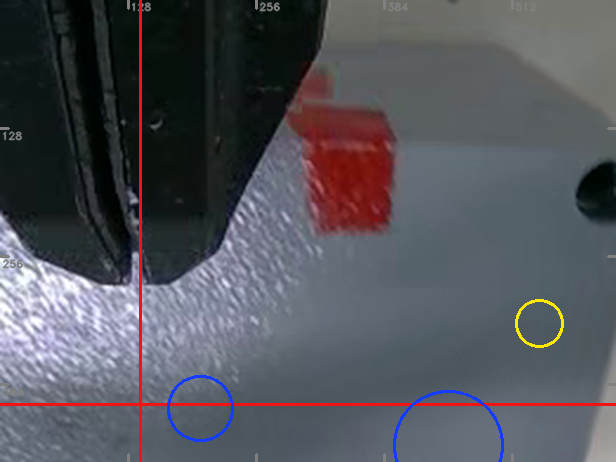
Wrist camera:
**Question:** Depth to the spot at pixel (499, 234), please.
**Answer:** Roughly 4.1 inches.

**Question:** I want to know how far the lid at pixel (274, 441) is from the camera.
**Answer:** Roughly 4.5 inches.

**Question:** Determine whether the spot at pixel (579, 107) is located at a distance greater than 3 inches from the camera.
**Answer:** Yes.

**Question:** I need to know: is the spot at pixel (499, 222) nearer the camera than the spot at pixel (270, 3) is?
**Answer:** No.

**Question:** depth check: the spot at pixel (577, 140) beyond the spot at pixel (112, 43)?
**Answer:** Yes.

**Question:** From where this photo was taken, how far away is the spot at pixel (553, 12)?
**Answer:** Roughly 5.9 inches.

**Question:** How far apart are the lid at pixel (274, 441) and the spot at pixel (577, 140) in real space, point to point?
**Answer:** Roughly 1.9 inches.

